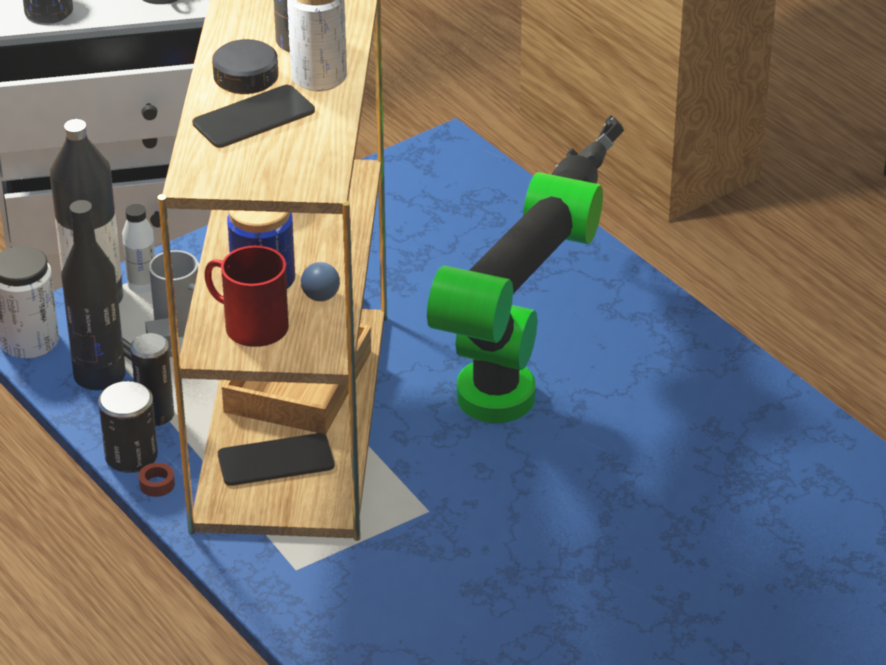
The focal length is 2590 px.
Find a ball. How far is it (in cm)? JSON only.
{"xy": [320, 281], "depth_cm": 339.8}
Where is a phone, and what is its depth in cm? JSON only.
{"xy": [275, 459], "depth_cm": 358.6}
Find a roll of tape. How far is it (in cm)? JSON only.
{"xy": [159, 486], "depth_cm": 355.4}
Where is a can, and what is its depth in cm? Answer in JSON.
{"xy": [154, 373], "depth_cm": 361.2}
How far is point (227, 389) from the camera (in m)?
3.645
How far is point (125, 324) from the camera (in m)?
3.856
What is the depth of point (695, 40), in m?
5.044
